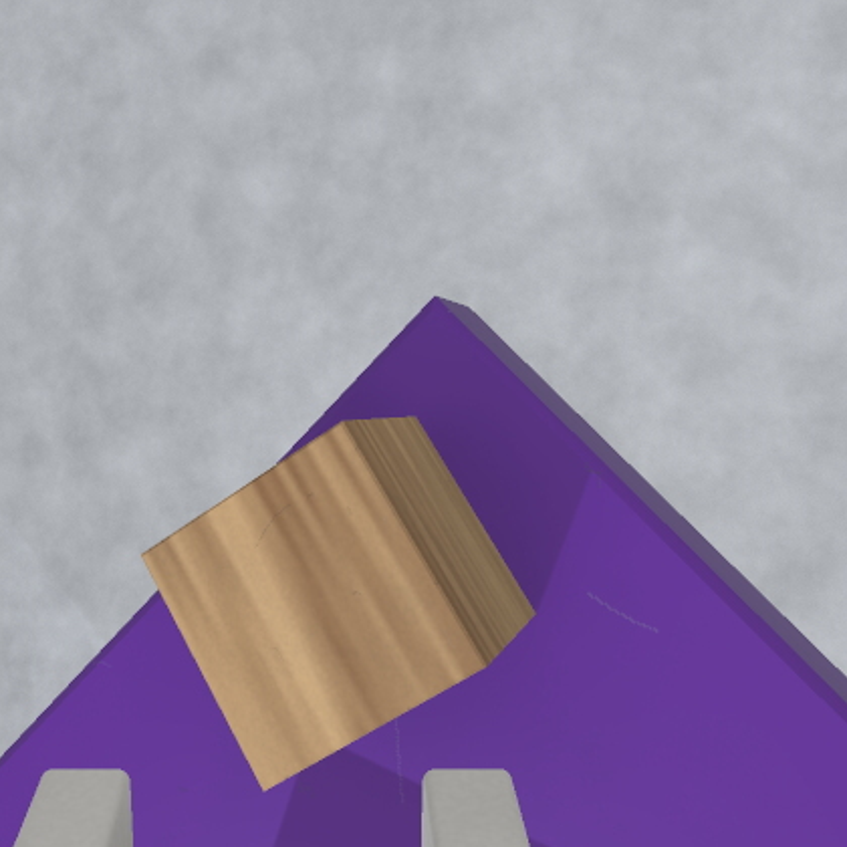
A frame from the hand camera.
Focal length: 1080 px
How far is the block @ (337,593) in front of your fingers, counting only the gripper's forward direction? ~46 mm
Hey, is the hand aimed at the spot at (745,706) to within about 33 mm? no
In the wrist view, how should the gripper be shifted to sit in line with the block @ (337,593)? right 6 mm; up 3 mm
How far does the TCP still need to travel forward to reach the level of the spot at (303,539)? ~50 mm
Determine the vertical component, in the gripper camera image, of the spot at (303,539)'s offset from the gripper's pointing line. up 10 mm
